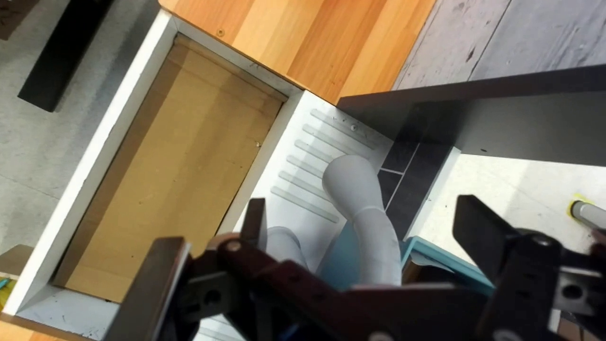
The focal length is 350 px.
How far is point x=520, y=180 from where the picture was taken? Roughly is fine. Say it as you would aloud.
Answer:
one hundred ten centimetres
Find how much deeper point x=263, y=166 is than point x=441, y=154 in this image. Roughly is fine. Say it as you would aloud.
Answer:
six centimetres
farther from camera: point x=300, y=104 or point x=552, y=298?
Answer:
point x=300, y=104
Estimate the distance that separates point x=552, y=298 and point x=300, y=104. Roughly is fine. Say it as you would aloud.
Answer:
thirty-one centimetres
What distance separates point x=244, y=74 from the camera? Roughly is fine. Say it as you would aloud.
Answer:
forty-three centimetres
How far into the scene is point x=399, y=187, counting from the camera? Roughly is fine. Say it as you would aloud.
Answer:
thirty-five centimetres
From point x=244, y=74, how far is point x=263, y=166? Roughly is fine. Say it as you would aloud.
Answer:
thirteen centimetres
